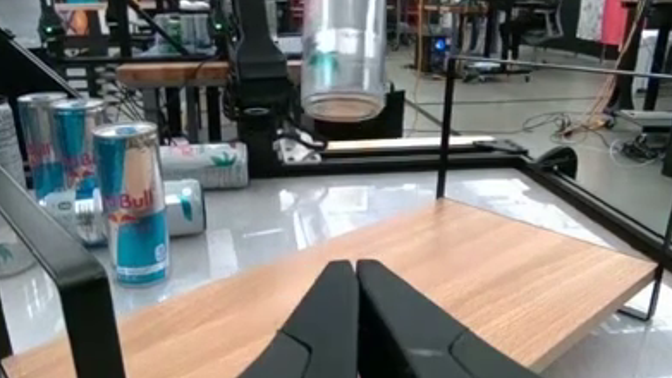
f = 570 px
the can at (126, 143)_width - 49 millimeters
the can at (126, 143) distance from viewpoint - 454 millimeters
real length of the can at (126, 143) - 134 millimeters
